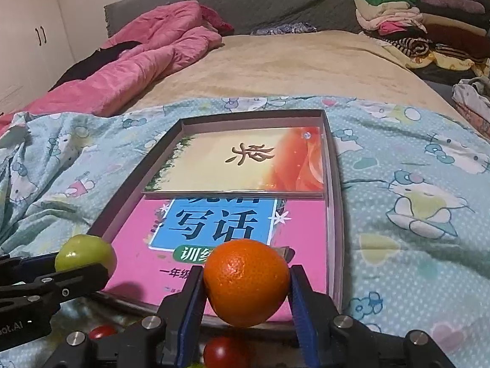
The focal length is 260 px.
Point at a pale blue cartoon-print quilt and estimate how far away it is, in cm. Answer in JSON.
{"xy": [453, 252], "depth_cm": 16.3}
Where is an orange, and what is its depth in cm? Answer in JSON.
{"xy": [245, 272], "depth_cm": 9.8}
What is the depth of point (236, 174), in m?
0.28
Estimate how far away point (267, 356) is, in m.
0.14
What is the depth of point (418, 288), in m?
0.16
